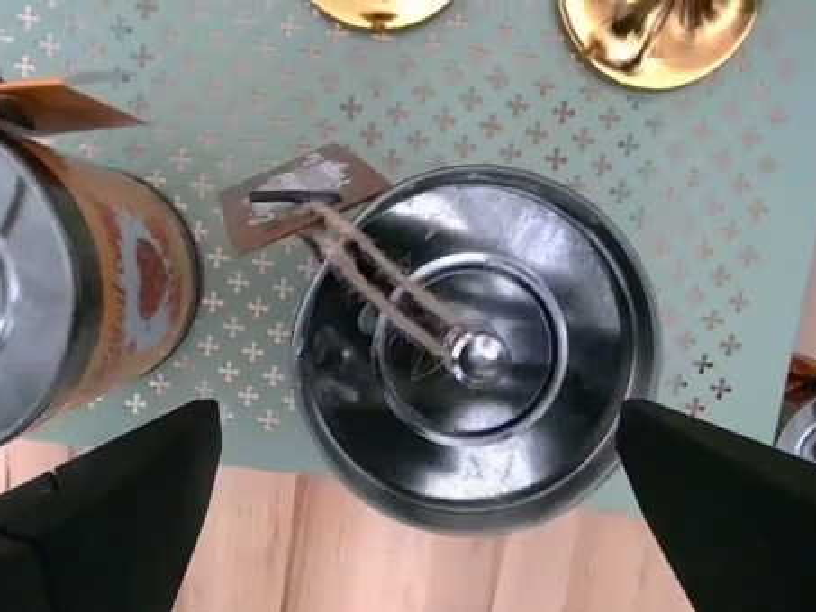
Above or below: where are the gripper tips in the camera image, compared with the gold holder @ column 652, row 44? below
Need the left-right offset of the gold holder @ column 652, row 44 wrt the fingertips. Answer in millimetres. 80 millimetres right
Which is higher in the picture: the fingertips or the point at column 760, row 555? the fingertips
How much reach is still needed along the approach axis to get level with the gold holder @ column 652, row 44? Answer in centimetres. roughly 11.2 centimetres
